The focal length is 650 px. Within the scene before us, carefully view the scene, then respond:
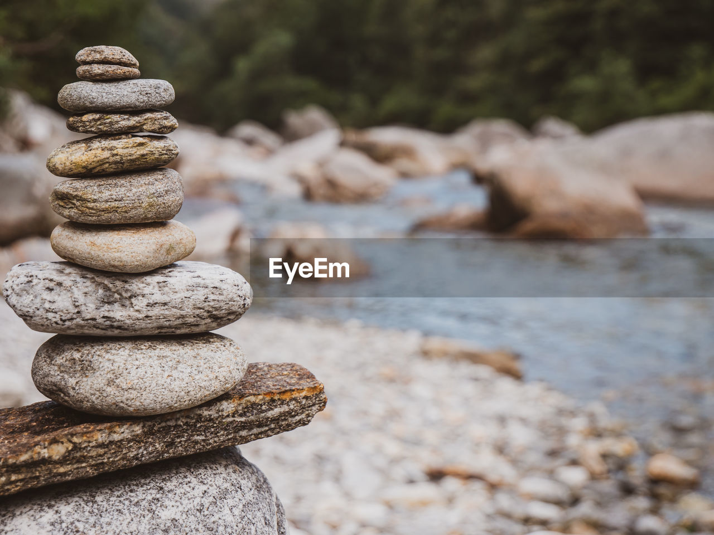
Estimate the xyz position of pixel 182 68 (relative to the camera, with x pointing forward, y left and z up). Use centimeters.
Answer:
(4059, 1095, 1245)

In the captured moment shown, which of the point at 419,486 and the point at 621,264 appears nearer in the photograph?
the point at 419,486

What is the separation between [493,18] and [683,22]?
13.8 meters

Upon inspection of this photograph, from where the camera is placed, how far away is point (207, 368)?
2.31 meters

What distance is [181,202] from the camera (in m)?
2.41

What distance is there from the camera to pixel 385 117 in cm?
3512

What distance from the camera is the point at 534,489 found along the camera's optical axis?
12.7 ft

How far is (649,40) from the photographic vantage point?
24.1 metres

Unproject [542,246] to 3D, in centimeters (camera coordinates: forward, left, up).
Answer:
(1155, -330, 37)

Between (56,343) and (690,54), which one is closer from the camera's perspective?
(56,343)

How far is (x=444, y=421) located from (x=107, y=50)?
11.5 feet

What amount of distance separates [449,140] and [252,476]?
22998 millimetres

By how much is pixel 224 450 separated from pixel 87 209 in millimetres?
1089

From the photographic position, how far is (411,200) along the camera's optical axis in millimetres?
16000

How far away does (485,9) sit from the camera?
35844mm

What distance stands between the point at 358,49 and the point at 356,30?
1109mm

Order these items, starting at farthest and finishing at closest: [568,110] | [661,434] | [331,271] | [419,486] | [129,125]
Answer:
[568,110], [331,271], [661,434], [419,486], [129,125]

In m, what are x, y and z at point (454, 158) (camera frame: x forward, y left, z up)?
(23.16, -3.48, 3.89)

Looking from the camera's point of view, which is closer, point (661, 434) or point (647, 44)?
point (661, 434)

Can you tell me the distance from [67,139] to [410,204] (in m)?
7.84

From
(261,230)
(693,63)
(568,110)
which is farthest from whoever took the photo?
(568,110)

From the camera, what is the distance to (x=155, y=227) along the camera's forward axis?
7.77ft

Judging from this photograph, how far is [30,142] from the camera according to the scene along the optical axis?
1480 cm
